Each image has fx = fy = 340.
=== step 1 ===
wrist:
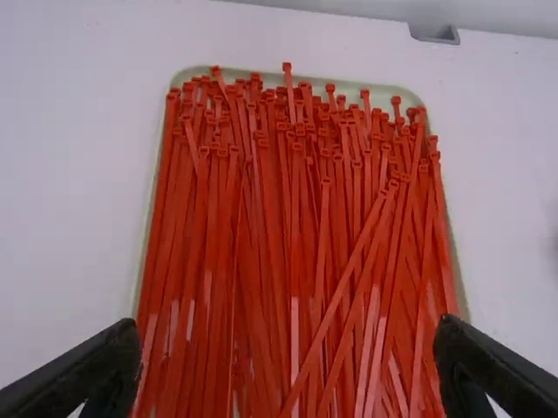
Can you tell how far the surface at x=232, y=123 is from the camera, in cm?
Roughly 31.3 cm.
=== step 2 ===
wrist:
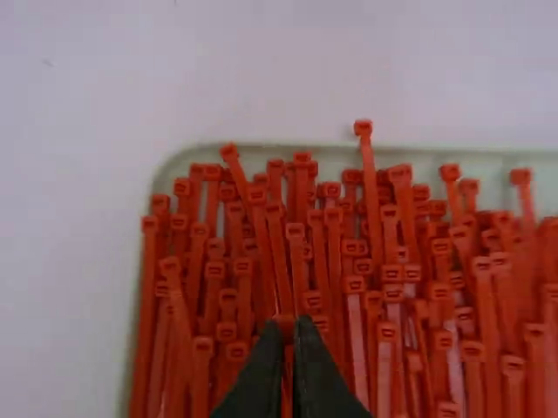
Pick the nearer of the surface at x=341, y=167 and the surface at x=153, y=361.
the surface at x=153, y=361
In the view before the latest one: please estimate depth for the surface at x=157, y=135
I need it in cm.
It's about 30.0 cm away.
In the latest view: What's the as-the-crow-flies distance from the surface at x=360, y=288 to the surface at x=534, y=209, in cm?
roughly 10.5 cm
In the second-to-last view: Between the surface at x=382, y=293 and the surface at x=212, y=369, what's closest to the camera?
The surface at x=212, y=369 is nearer the lens.
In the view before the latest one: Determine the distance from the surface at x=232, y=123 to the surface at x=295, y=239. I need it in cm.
Around 12.4 cm, point to point.
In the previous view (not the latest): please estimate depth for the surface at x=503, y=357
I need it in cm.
6.8 cm or so.
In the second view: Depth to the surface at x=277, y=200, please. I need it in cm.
Somewhere near 17.7 cm.
